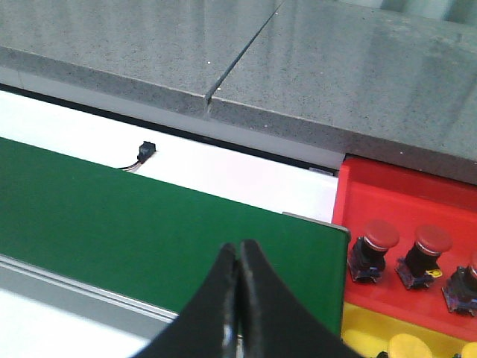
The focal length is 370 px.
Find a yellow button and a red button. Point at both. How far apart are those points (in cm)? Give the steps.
Yellow button: at (405, 346), depth ≈ 30.9 cm
Red button: at (381, 234), depth ≈ 39.9 cm
Gap across the image ≈ 7.9 cm
Depth gap = 39.9 - 30.9 = 9.0 cm
Straight-line distance = sqrt(gap across the image^2 + depth gap^2) = sqrt(7.9^2 + 9.0^2) = 12.0 cm
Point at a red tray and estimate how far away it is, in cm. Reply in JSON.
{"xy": [410, 199], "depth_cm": 55.7}
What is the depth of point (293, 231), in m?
0.403
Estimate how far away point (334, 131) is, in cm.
52.6
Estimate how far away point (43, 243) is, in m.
0.366
